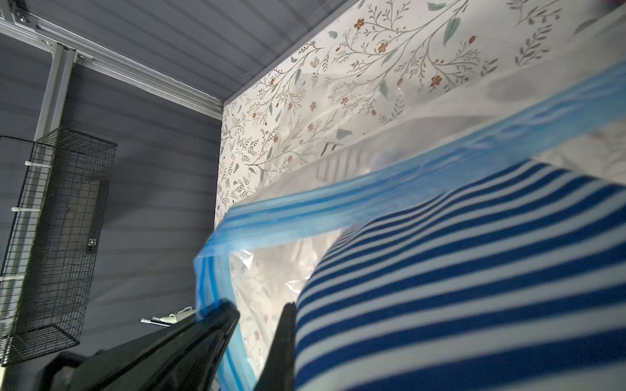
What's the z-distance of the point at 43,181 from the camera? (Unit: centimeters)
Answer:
Around 46.1 centimeters.
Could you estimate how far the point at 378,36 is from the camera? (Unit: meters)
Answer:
Approximately 0.346 meters.
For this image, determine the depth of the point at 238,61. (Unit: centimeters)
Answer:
Its depth is about 57.3 centimeters.
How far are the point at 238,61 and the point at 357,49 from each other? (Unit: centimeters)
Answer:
Close to 34.2 centimeters.
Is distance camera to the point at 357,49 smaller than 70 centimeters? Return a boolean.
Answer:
true
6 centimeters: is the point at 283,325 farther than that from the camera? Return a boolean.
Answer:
true
